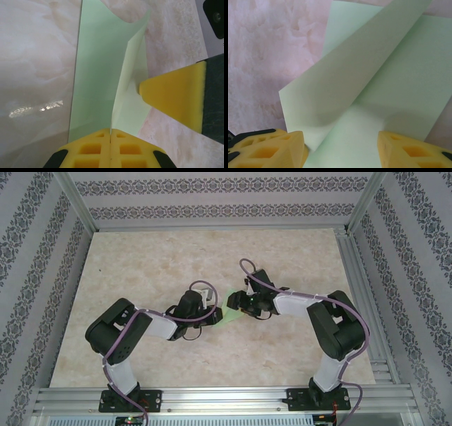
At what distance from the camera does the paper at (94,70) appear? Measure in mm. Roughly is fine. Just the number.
120
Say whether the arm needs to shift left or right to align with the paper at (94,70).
left
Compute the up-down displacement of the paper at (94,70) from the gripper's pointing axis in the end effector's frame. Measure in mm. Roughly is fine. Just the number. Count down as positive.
-31
